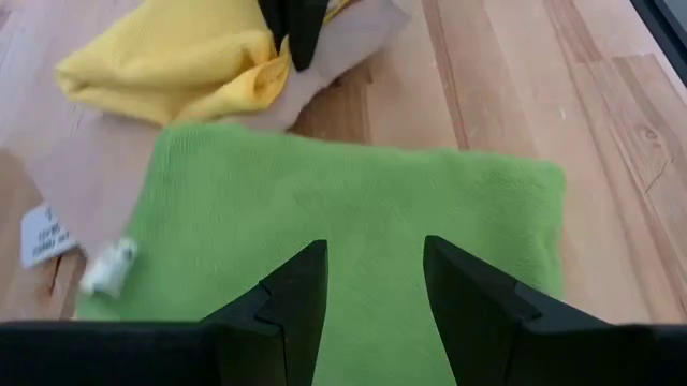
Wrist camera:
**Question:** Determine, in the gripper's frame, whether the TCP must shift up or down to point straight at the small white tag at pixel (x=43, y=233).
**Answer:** In the gripper frame, pointing straight at the small white tag at pixel (x=43, y=233) requires the gripper to move down.

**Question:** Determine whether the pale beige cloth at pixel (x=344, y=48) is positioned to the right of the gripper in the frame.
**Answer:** no

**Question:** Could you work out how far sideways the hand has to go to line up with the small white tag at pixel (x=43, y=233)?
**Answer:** Something like 19.7 centimeters left.

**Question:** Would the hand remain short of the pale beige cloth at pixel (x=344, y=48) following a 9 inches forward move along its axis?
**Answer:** no

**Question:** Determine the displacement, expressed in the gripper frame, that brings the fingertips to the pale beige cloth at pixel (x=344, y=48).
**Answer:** You'd move 1.2 centimeters left, 6.9 centimeters up and 14.9 centimeters forward.

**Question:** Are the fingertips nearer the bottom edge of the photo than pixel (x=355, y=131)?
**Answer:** Yes.

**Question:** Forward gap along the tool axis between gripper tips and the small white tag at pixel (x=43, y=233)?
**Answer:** That'd be 9.5 centimeters.

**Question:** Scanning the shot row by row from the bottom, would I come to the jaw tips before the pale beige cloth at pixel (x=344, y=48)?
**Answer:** Yes.

